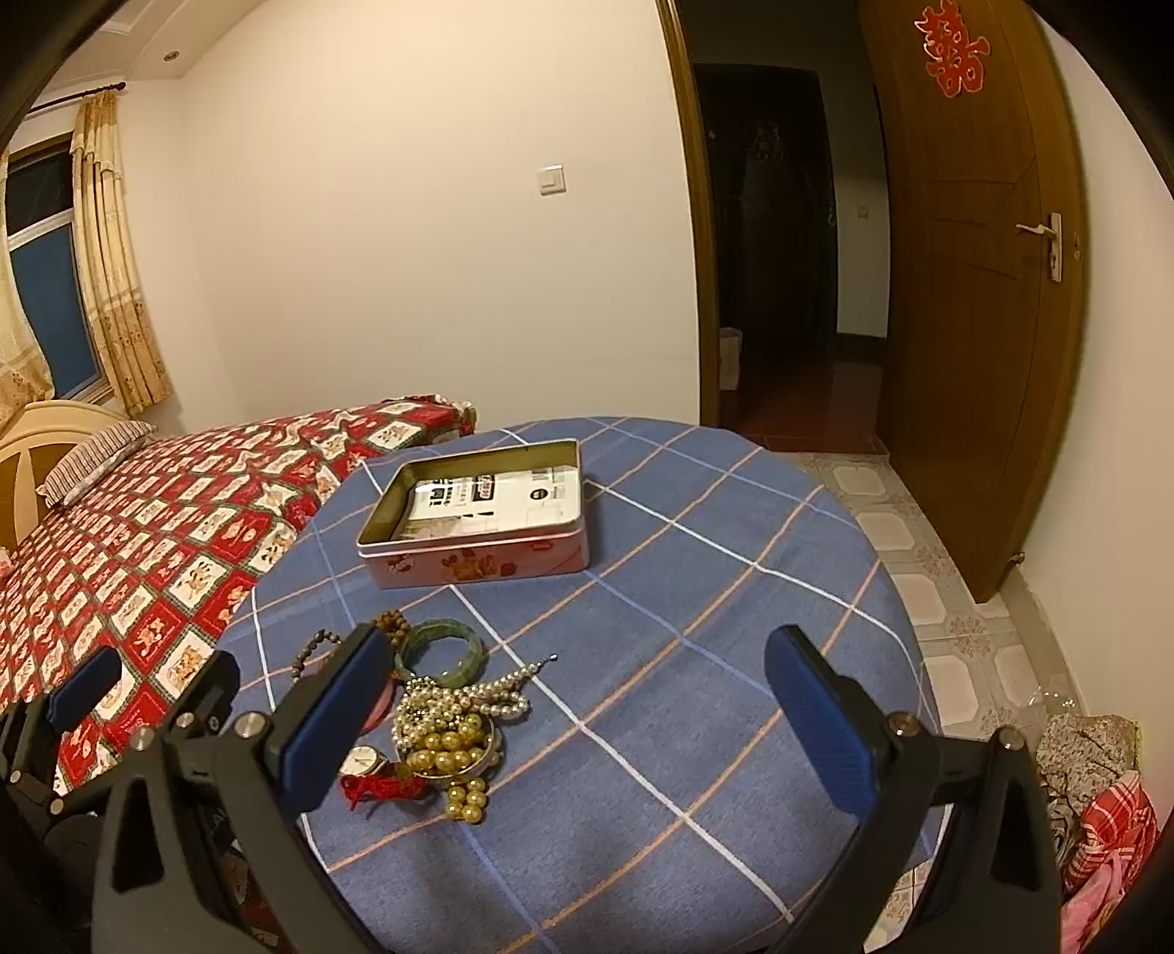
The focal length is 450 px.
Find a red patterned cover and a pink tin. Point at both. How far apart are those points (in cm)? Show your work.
Red patterned cover: at (218, 514), depth ≈ 52.3 cm
Pink tin: at (478, 514), depth ≈ 45.1 cm
Offset across the image ≈ 44.1 cm
Depth offset = 52.3 - 45.1 = 7.2 cm
Total distance = sqrt(offset across the image^2 + depth offset^2) = sqrt(44.1^2 + 7.2^2) = 44.7 cm
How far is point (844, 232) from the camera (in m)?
2.228
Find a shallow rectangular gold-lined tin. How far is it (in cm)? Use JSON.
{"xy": [556, 548], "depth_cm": 35.0}
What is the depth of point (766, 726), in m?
0.216
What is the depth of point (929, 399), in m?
1.138
